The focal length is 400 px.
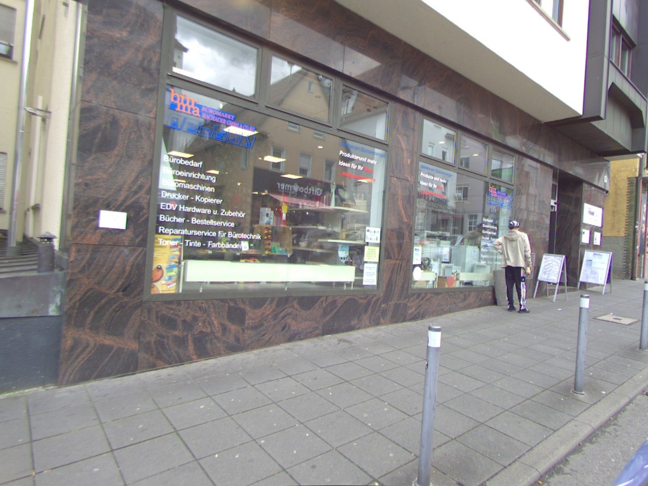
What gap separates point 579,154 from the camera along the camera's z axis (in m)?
10.1

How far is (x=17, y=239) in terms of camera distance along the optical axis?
5.54 m

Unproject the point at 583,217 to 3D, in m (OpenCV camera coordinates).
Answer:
(7.14, -0.68, 10.79)

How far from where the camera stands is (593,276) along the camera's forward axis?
34.6 ft

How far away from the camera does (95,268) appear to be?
367 centimetres

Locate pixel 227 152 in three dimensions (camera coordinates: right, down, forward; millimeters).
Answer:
(-1669, -1508, 7051)

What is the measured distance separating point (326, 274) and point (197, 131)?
2385mm

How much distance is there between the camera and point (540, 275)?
30.0 feet

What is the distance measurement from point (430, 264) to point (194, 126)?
216 inches

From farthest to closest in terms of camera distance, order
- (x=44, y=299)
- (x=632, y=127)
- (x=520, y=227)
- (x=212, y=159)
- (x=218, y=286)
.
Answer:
(x=632, y=127) → (x=520, y=227) → (x=212, y=159) → (x=218, y=286) → (x=44, y=299)

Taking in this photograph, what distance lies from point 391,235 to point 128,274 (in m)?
3.66

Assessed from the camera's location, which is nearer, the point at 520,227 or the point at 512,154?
the point at 520,227

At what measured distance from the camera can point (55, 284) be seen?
11.8 feet

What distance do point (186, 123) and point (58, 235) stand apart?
1523mm

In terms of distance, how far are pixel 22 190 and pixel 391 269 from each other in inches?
211

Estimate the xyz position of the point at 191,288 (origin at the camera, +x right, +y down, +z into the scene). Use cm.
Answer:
(-148, 49, 457)

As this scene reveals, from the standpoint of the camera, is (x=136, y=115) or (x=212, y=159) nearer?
(x=136, y=115)

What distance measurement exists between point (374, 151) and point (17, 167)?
488 centimetres

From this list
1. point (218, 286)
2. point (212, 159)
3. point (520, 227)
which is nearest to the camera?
point (218, 286)

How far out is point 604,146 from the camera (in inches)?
424

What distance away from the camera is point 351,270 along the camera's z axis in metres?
5.72

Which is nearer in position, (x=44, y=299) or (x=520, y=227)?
(x=44, y=299)

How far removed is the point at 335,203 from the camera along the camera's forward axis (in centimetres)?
688
